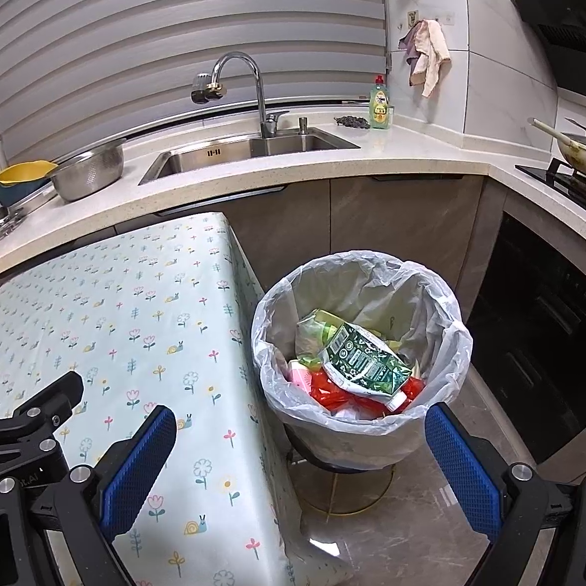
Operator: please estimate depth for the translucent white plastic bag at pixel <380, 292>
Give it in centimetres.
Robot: About 43.6 centimetres from the camera.
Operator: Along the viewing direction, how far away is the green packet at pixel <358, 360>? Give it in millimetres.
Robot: Somewhere near 388 millimetres.
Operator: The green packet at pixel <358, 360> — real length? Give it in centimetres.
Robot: My estimate is 11.2 centimetres.
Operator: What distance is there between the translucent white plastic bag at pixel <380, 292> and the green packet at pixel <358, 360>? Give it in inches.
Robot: Looks like 4.4 inches.
